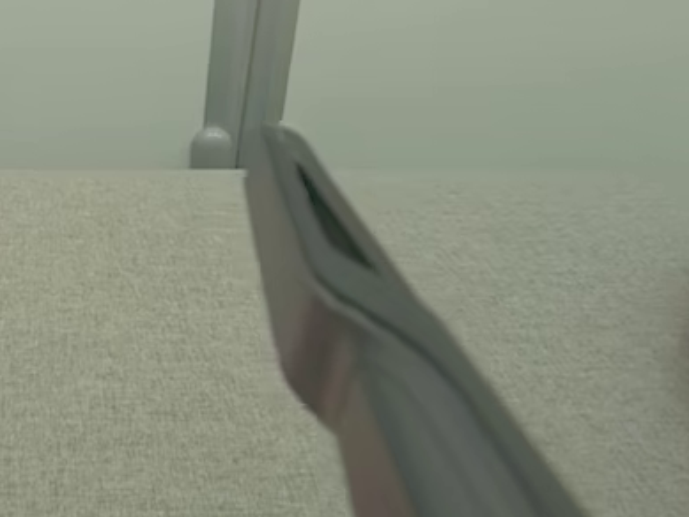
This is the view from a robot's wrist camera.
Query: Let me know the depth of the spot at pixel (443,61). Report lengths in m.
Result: Close to 0.852 m.
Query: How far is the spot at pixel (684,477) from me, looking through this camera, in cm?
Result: It's 34.2 cm away.
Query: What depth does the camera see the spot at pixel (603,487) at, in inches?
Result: About 12.9 in from the camera.
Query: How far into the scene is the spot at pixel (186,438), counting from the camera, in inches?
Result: Roughly 12.0 in.
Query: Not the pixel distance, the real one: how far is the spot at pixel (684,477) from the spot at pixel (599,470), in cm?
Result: The distance is about 2.7 cm.
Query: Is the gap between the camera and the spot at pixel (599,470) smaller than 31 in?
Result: yes
